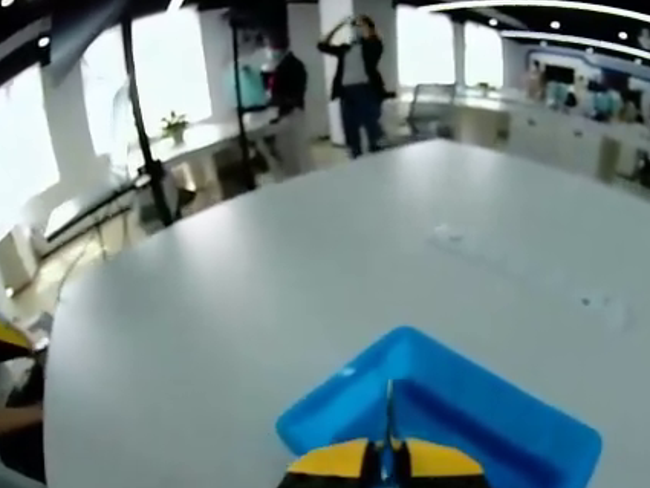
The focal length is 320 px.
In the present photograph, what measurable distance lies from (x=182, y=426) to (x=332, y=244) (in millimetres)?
316

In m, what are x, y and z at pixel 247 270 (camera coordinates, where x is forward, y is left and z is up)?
(0.445, 0.109, -0.034)

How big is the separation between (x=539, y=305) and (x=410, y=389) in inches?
7.26

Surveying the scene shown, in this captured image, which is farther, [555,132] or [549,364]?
[555,132]

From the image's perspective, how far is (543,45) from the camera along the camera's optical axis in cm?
364.2

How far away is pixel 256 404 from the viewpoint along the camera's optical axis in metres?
0.252

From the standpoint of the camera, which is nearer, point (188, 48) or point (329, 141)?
point (188, 48)

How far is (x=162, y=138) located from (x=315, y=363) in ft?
9.858

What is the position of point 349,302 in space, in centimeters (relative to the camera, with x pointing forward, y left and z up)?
(35.2, -2.6, -6.4)

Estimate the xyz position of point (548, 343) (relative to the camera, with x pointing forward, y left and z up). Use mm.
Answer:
(248, -212, -93)

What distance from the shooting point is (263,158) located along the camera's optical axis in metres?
2.199

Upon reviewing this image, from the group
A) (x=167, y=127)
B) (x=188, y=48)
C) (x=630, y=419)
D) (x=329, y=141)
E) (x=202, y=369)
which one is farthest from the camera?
(x=329, y=141)

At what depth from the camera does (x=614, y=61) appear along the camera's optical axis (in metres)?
2.551

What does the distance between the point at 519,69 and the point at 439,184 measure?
219.17 inches

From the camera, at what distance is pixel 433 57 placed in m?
3.956

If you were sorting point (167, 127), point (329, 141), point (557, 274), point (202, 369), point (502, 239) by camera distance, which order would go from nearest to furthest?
point (202, 369) < point (557, 274) < point (502, 239) < point (167, 127) < point (329, 141)

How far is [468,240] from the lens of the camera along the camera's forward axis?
0.427 meters

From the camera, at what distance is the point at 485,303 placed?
314 millimetres

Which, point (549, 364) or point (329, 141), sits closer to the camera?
point (549, 364)

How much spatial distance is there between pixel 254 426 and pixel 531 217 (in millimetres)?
508

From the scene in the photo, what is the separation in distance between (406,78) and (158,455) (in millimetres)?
4547

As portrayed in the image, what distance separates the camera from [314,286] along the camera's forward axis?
0.386 metres

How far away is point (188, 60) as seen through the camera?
2.961 m
